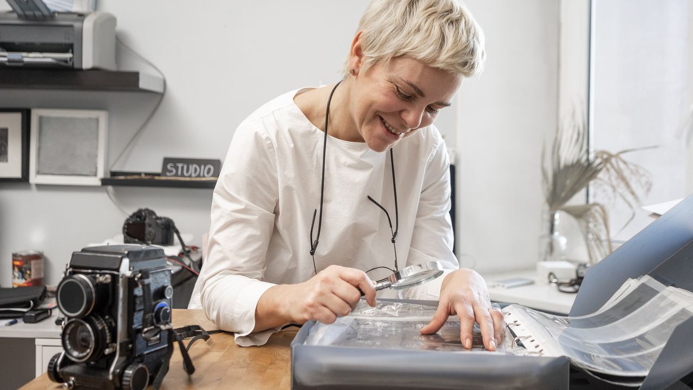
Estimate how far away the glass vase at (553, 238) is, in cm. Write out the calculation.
Edge pixels: (553, 211), (553, 260)
True span ≈ 20.7 cm
Apparent span = 260 - 211 = 49 px
Focal length ≈ 550 px
Depth = focal length * true span / apparent span = 550 * 20.7 / 49 = 232.3 cm
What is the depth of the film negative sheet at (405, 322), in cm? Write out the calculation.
Edge pixels: (308, 330), (482, 338)
True span ≈ 23.5 cm
Apparent span = sqrt((482 - 308)^2 + (338 - 330)^2) = 174 px
Depth = focal length * true span / apparent span = 550 * 23.5 / 174 = 74.3 cm
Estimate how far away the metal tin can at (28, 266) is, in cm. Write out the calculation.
Edge pixels: (28, 251), (28, 286)
True span ≈ 14.7 cm
Apparent span = 286 - 251 = 35 px
Depth = focal length * true span / apparent span = 550 * 14.7 / 35 = 231.0 cm
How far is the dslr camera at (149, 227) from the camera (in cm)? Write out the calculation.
Edge pixels: (122, 225), (177, 229)
True span ≈ 20.9 cm
Apparent span = sqrt((177 - 122)^2 + (229 - 225)^2) = 55 px
Depth = focal length * true span / apparent span = 550 * 20.9 / 55 = 209.0 cm
